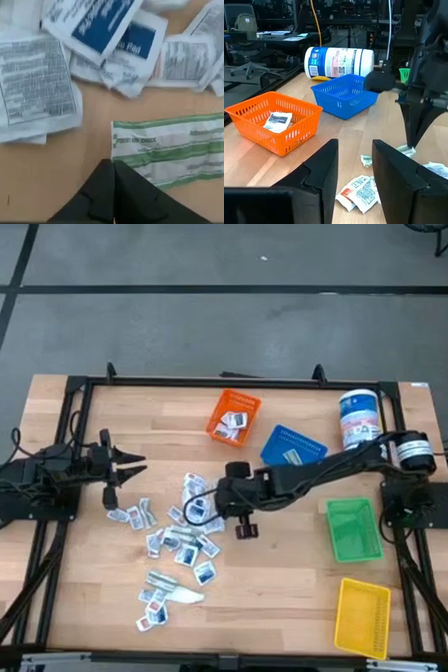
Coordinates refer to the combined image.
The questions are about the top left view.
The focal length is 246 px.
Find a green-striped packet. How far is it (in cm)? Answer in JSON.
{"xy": [171, 149], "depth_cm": 13.7}
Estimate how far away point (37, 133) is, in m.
0.121
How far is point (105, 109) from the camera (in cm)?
13.5
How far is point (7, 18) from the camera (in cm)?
12.6
